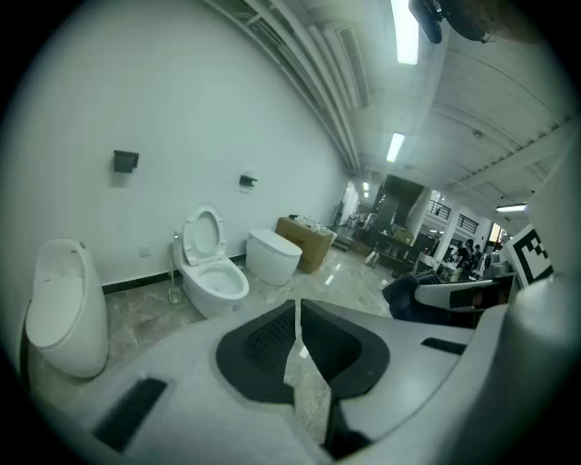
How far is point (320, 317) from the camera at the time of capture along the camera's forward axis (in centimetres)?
8.0

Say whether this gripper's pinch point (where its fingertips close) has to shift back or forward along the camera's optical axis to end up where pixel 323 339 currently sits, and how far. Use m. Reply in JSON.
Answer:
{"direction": "back", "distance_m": 0.035}

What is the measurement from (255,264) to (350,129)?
288.2 cm

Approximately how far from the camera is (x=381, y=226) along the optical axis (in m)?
3.85

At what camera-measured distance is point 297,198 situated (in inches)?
98.02

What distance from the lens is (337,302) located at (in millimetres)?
1550

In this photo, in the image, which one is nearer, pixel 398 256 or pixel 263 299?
pixel 263 299

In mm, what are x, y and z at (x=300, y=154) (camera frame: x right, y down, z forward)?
(81, -1283, 2078)

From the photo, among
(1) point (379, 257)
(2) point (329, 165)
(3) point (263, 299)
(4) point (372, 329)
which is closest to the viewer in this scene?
(4) point (372, 329)

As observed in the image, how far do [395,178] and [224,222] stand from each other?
509.5cm

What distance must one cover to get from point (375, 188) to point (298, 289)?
4.81 metres

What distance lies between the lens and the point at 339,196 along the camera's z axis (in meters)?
4.67

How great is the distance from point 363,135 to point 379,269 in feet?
10.38

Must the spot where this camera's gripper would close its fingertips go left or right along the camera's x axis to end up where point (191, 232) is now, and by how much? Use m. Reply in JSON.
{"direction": "left", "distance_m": 0.760}

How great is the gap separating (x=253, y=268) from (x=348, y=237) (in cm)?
357.6

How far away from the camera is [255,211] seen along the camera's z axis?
175.2 centimetres

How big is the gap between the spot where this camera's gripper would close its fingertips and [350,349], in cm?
5.8

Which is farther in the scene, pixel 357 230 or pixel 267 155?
pixel 357 230

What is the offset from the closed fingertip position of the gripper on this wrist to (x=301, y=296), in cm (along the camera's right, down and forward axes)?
(6.0, 69.2, 140.4)

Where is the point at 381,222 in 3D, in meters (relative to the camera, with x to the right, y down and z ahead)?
(2.654, -0.304, 3.850)

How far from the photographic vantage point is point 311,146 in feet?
7.32

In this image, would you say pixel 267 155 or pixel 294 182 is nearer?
pixel 267 155

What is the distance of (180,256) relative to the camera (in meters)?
0.81

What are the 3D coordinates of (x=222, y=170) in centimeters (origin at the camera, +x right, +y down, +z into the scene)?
(-71.3, -61.0, 117.9)

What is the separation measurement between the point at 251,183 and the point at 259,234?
0.62 m

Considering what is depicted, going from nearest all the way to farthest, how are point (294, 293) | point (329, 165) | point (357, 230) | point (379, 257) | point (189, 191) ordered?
point (189, 191), point (294, 293), point (329, 165), point (379, 257), point (357, 230)

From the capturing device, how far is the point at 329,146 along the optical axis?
2.79 meters
